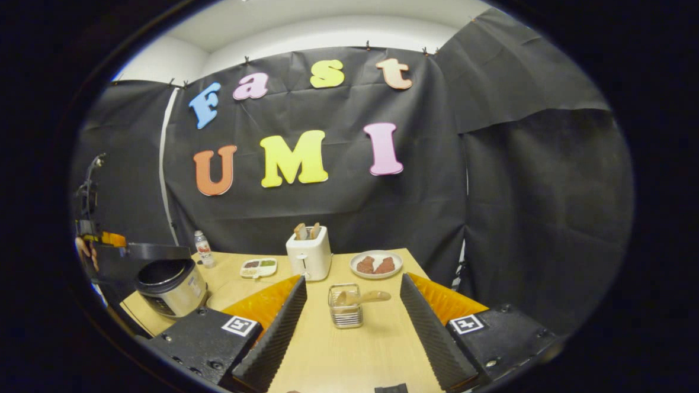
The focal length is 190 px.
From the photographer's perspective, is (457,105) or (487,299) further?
(457,105)

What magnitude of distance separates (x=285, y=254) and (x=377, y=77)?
128.8 cm

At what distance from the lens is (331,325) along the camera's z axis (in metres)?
0.366

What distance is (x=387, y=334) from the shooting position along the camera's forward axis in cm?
31.7

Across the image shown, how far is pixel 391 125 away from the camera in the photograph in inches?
36.38

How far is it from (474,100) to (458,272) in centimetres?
115.7

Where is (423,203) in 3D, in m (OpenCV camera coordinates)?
(0.385, 0.038, 0.934)

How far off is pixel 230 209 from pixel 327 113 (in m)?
0.808

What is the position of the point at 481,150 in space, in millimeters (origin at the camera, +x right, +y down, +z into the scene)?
(661, -272, 756)

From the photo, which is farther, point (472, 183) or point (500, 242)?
point (472, 183)

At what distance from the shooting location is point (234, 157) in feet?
2.898

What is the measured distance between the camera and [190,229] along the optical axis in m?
0.827

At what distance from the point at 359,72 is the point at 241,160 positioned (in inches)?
36.41

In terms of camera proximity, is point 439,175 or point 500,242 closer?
point 500,242

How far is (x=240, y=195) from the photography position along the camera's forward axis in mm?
911

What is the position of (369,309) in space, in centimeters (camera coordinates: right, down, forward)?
(5.4, 34.5, 42.8)

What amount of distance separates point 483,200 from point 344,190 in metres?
0.715

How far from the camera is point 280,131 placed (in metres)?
0.948

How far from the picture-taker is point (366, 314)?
15.94 inches

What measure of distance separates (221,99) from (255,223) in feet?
3.046

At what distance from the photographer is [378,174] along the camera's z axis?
0.924 metres
